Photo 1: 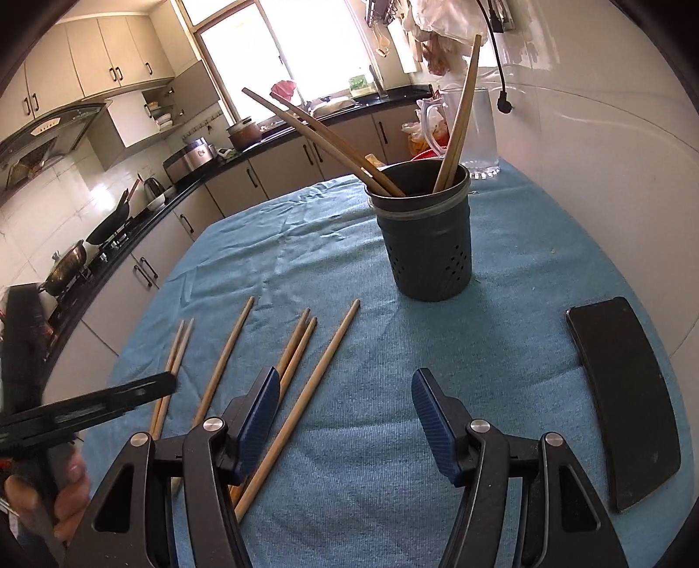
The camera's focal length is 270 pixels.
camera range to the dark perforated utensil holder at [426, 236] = 175 millimetres
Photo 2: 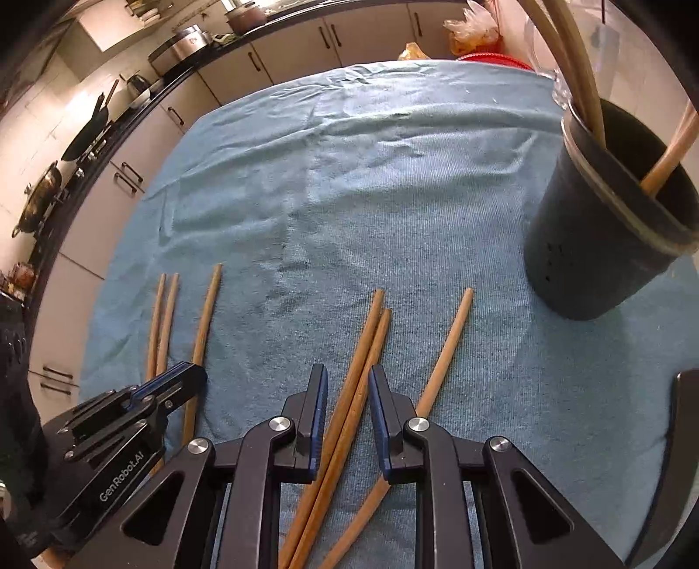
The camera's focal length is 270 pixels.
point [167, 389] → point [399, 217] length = 181 millimetres
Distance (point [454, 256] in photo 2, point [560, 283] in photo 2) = 65 millimetres
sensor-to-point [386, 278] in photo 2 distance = 154 millimetres
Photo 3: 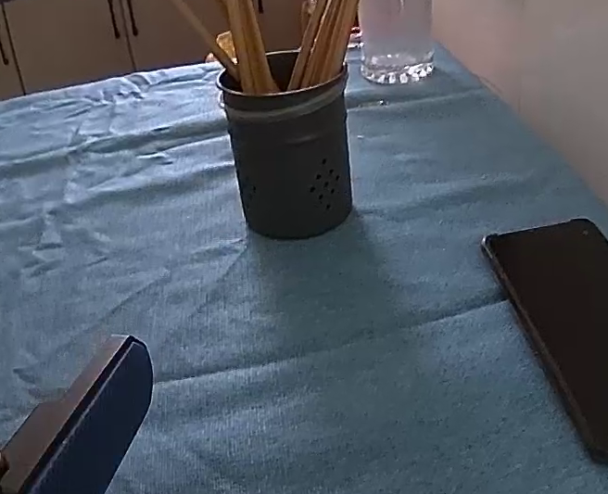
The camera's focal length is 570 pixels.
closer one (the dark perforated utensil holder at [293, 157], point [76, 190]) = the dark perforated utensil holder at [293, 157]
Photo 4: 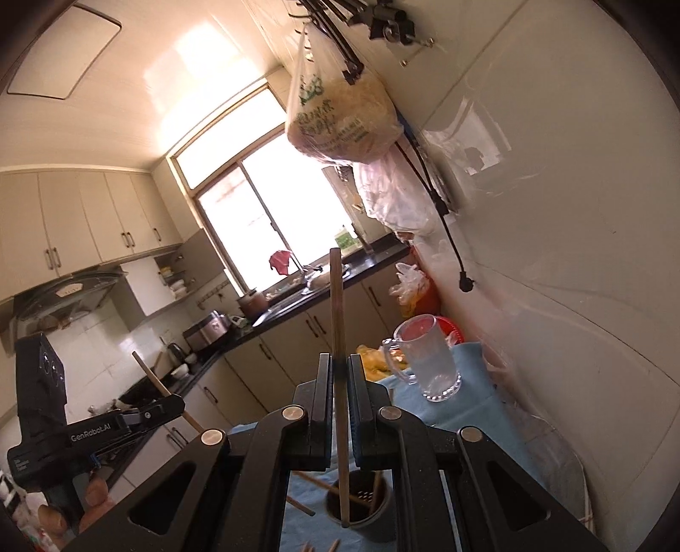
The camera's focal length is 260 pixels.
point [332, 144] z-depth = 440 millimetres
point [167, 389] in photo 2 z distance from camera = 128 millimetres
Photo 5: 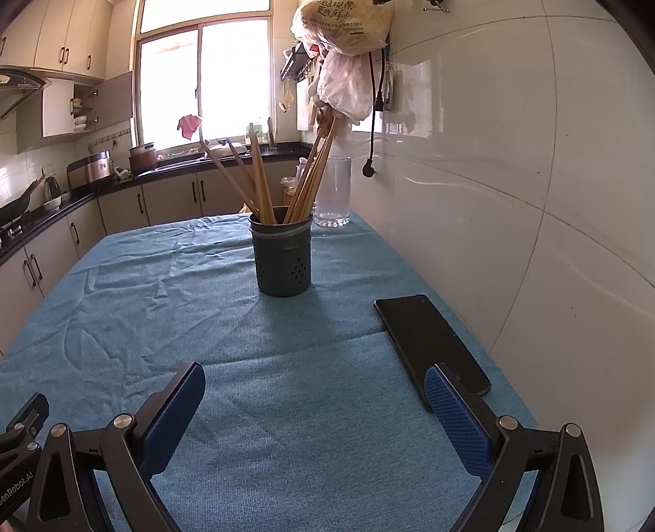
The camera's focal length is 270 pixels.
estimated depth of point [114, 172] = 1465 millimetres
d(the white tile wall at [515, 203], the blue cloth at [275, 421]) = 407 millimetres
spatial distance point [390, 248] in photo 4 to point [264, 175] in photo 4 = 1212 millimetres
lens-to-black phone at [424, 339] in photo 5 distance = 264 millimetres
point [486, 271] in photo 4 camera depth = 468 millimetres
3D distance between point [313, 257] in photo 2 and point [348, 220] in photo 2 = 35 millimetres
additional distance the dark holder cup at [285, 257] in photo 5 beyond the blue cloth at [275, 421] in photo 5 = 130 millimetres
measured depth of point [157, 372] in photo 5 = 215 millimetres
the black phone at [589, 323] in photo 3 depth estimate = 257 millimetres
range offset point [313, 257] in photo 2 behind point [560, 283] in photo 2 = 70 millimetres
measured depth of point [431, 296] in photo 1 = 217 millimetres
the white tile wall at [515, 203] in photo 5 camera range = 314 millimetres
